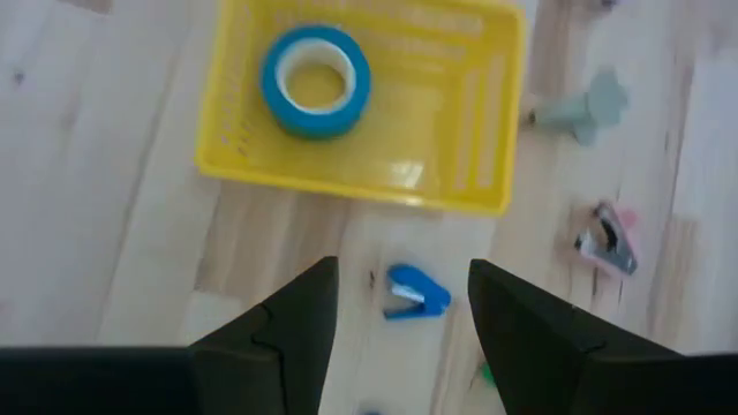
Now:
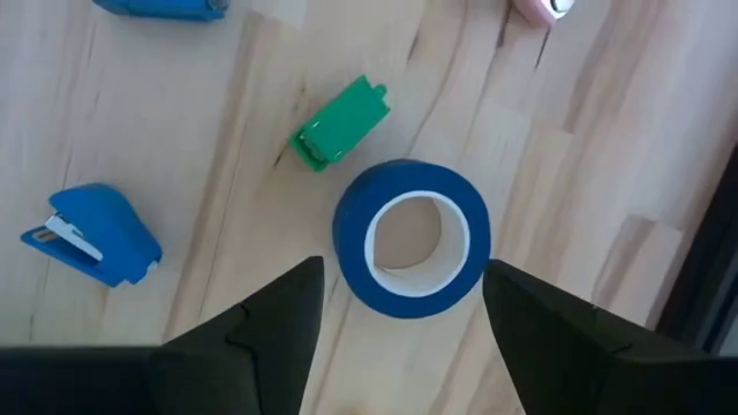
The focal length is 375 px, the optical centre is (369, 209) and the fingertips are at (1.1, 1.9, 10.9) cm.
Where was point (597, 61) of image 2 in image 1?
[656, 296]
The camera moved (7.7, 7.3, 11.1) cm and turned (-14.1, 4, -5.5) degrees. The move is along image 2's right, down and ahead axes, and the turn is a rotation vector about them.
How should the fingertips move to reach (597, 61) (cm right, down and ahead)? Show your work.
In image 1: (656, 296)
Lens distortion: small
Without the rotation = (656, 296) rotated by (14.1, -4, 5.5) degrees = (604, 224)
Disparity in y = 224 − 61 = 163 px
Pixels from centre = 224 − 209 = 15 px
Depth = (focal length × move down − pixels from centre × move ahead) ÷ disparity = (375 × 7.3 − 15 × 11.1) ÷ 163 = (2737.5 − 166.5) ÷ 163 = 2571 ÷ 163 = 15.8 cm
Right of the camera ≈ 9.8 cm
Down from the camera ≈ -6.3 cm
Offset = (right, down, depth) − fingertips = (9.8, -6.3, 15.8) − (1.1, 1.9, 10.9) = (8.7, -8.2, 4.9) cm
Between the fingers? no
